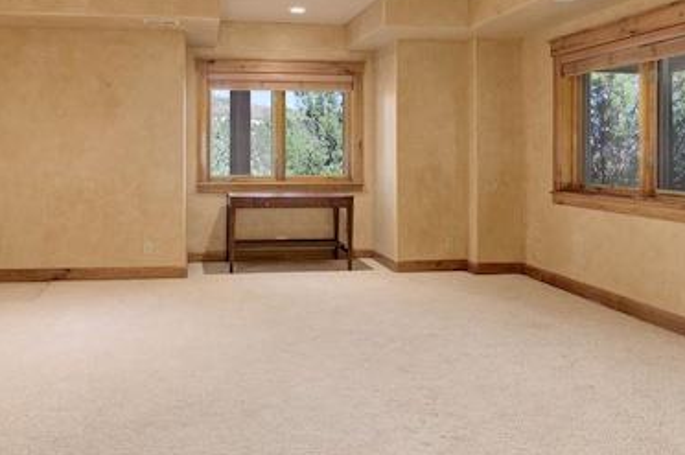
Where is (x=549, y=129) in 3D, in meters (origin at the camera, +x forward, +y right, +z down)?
(5.56, 1.82, -0.88)

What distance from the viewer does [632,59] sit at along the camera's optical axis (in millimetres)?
4528

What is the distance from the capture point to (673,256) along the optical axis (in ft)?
13.9

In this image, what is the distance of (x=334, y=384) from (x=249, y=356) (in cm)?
62

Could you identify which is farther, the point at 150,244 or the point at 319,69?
the point at 319,69

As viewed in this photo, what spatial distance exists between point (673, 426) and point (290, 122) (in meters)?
4.97

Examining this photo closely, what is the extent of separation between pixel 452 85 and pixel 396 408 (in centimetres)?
394

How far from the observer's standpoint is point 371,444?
2473 millimetres

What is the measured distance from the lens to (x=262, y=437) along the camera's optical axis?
2506 mm

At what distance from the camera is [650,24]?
426 cm

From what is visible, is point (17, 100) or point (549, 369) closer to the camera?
point (549, 369)

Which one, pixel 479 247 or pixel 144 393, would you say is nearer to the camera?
pixel 144 393

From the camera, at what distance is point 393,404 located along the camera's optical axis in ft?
9.44

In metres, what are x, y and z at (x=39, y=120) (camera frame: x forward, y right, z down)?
(5.21, -2.70, -0.95)

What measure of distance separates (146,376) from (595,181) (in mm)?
3944

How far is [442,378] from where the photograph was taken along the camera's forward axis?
3.23 metres

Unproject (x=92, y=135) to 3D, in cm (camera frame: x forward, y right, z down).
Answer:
(532, -226, -83)

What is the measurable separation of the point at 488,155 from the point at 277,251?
2.40 meters

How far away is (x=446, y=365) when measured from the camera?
3.42 meters

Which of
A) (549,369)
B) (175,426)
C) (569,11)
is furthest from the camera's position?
(569,11)

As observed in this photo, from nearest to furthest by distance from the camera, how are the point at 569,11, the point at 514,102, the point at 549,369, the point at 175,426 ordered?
the point at 175,426 → the point at 549,369 → the point at 569,11 → the point at 514,102

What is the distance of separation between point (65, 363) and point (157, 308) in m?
1.26

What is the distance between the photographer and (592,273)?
16.6 ft
